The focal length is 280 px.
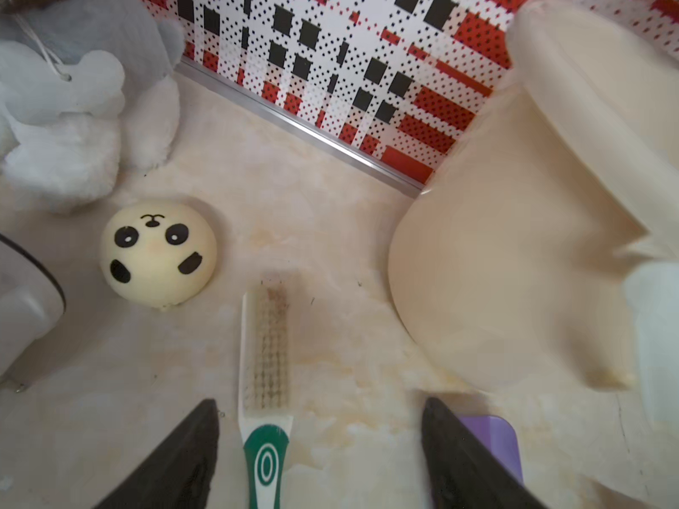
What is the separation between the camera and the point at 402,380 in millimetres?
230

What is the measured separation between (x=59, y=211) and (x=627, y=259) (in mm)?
299

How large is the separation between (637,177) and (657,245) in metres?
0.020

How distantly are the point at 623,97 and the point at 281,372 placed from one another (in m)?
0.299

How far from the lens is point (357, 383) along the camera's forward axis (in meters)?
0.215

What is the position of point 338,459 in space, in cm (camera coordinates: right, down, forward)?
(-0.1, 12.5, 18.8)

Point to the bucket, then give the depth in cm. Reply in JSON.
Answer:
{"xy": [501, 264], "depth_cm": 15.0}

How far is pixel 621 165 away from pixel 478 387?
191 millimetres

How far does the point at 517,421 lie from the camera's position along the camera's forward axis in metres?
0.251

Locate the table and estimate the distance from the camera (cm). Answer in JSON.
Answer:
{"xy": [303, 198], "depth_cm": 28.1}

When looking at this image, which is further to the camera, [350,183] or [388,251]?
[350,183]

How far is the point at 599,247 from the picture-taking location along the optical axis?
0.110m

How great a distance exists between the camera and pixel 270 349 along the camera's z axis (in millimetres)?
201

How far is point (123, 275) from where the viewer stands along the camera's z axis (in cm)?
16.1

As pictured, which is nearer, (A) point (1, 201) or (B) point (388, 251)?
(A) point (1, 201)

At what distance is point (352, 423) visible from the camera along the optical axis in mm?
201

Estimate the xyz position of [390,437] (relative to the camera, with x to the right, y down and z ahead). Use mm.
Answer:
(35, 121, 206)

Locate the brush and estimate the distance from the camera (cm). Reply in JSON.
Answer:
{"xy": [265, 375], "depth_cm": 19.2}

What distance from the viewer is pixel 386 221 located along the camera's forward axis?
308 mm

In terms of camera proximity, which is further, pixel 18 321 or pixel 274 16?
pixel 274 16
